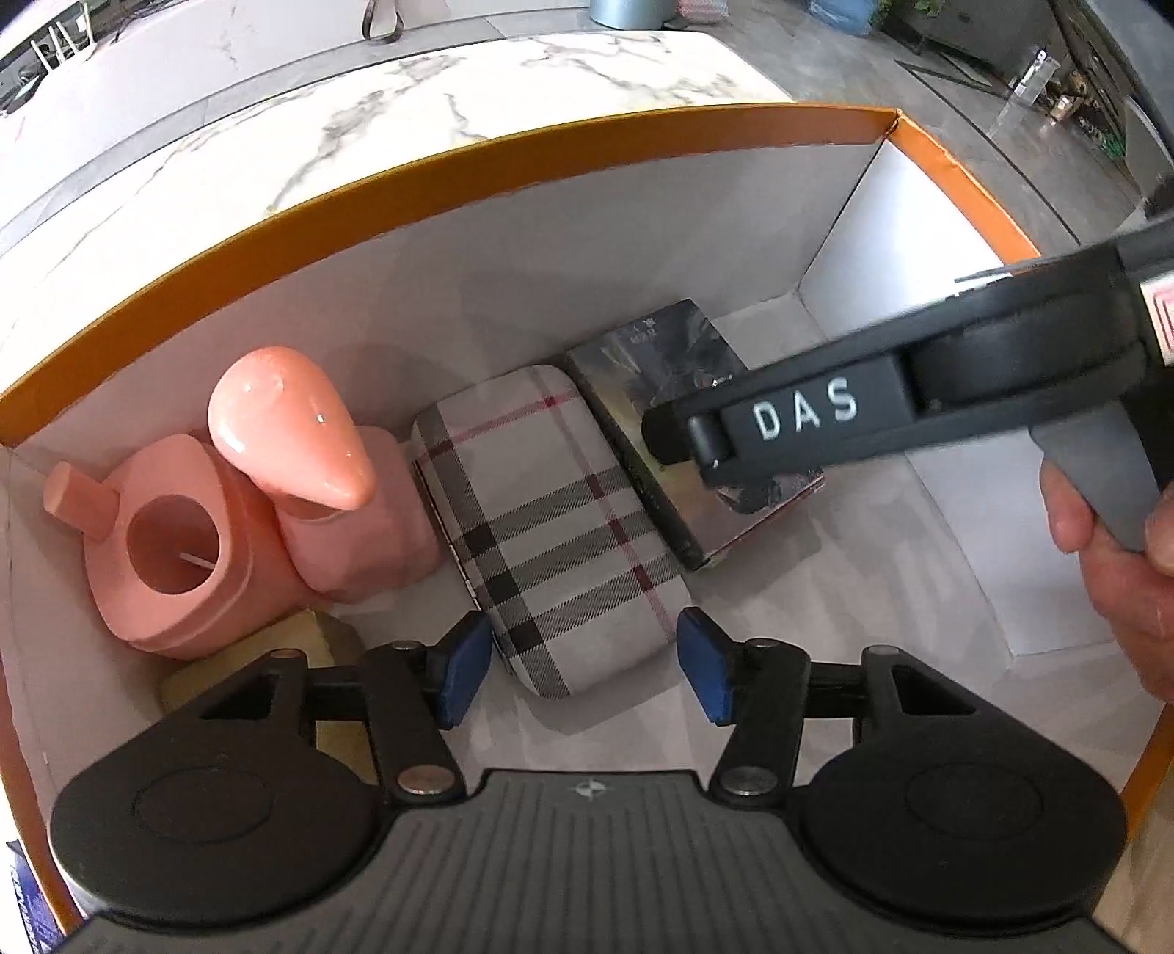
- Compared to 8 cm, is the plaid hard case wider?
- no
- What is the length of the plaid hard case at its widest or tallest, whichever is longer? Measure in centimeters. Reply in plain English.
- Physically, the plaid hard case is about 10.5 cm in length.
